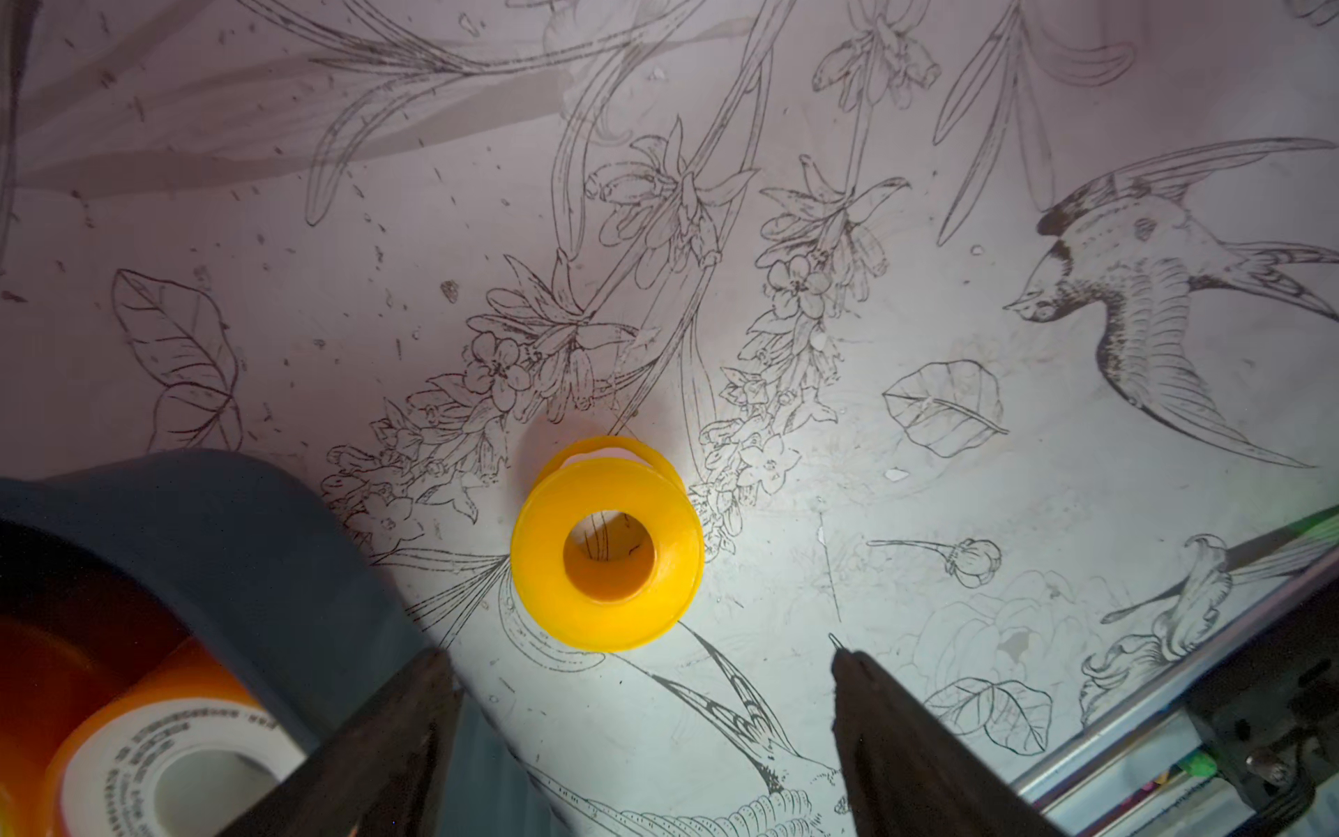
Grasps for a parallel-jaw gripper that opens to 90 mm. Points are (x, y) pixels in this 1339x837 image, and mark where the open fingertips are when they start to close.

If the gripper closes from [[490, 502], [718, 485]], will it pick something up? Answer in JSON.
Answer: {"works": true}

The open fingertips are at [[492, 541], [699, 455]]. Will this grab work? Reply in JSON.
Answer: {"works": true}

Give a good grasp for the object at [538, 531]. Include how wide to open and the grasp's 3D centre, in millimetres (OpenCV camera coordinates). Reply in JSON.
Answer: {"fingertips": [[488, 529], [723, 524]], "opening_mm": 78, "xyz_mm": [-14, 36, 156]}

